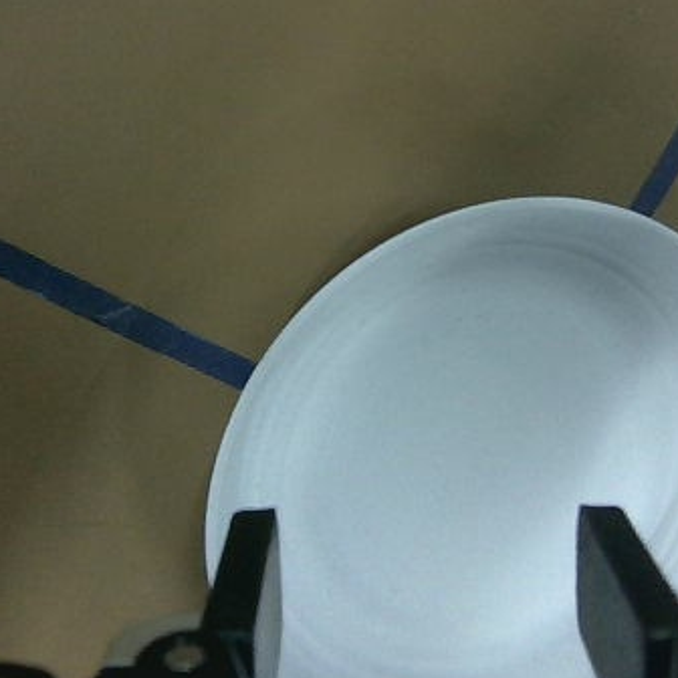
side shift to align with the plate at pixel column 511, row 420 ... right: 1.8 in
the plate offset from the gripper tips along pointing direction ... 7.1 in
